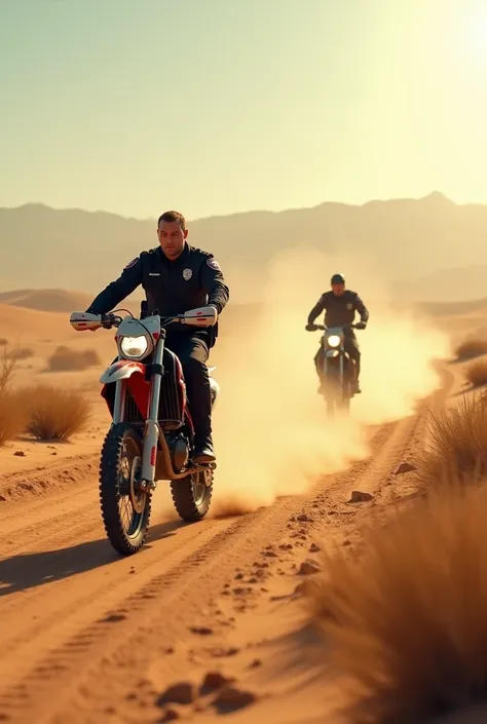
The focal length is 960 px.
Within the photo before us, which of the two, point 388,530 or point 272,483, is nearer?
point 388,530

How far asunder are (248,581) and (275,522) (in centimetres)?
177

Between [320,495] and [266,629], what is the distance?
12.7ft

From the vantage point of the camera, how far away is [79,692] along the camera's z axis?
333 centimetres

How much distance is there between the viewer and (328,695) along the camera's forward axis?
10.1 feet

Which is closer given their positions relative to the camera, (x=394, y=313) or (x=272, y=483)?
(x=272, y=483)

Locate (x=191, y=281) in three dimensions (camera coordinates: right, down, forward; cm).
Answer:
(-37, -57, 689)

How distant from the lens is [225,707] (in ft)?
10.4

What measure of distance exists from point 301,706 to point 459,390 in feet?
62.0

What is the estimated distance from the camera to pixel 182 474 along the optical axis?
6.48 metres

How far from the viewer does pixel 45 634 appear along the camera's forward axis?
410cm

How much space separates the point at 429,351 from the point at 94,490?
3418 centimetres

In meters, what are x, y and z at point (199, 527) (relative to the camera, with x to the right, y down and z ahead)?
(-0.31, 1.18, 6.86)

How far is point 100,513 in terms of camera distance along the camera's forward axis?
7547 millimetres

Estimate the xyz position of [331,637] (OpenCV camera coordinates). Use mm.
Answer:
(301, 944, 3307)

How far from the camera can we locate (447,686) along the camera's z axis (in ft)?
9.20

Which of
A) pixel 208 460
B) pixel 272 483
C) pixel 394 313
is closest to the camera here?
pixel 208 460

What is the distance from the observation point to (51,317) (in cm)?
7094

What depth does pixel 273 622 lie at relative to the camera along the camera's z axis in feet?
13.6

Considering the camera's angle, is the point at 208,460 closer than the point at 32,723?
No

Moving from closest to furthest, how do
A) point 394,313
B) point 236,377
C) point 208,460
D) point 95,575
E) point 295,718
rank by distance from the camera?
point 295,718 < point 95,575 < point 208,460 < point 236,377 < point 394,313

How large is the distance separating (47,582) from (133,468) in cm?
97

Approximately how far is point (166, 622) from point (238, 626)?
12.6 inches
